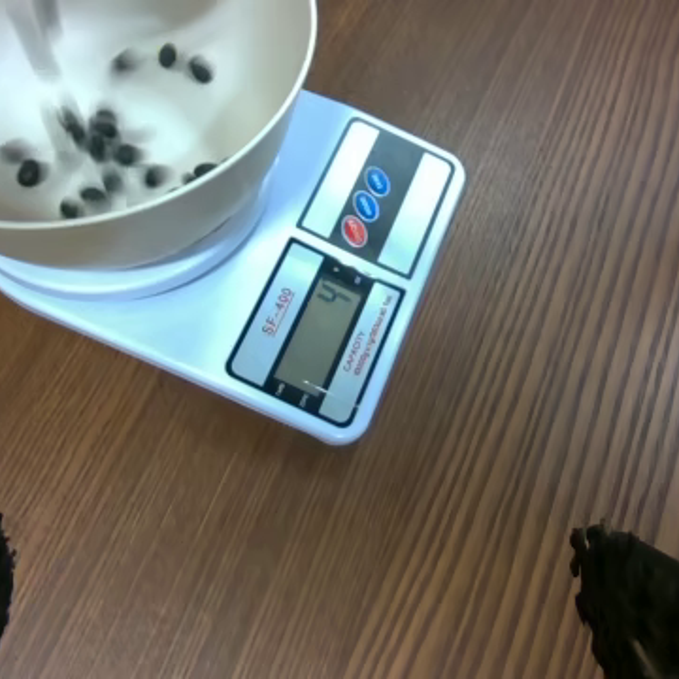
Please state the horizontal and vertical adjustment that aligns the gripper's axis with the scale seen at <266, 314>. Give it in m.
0.017 to the left / 0.030 down
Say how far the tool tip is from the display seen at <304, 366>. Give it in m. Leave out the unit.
0.158
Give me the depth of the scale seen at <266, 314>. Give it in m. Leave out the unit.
0.256
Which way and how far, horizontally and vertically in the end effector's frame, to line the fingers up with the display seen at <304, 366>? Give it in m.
0.001 to the left / 0.048 down
